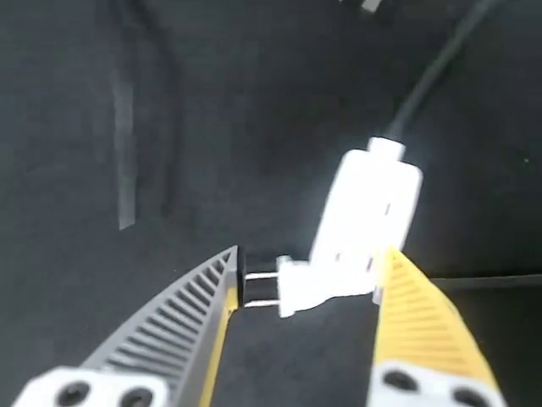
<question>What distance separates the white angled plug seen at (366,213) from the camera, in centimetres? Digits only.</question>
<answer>14</answer>
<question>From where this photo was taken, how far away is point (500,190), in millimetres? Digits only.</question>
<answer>158</answer>
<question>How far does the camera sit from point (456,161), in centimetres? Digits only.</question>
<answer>16</answer>
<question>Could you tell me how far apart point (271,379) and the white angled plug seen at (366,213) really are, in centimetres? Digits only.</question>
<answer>10</answer>
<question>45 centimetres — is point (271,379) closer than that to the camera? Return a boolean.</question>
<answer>true</answer>
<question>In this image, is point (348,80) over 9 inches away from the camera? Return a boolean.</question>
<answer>false</answer>
